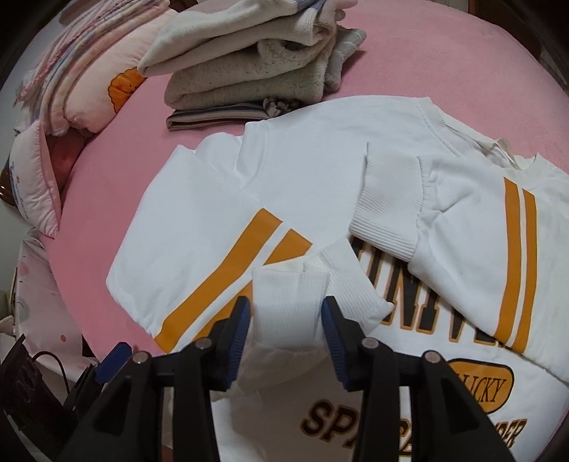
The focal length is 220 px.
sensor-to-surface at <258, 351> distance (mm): 128
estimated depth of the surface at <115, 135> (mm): 385
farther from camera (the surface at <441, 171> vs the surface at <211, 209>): surface at <211, 209>
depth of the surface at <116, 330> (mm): 199
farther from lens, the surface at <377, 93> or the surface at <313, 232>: surface at <377, 93>
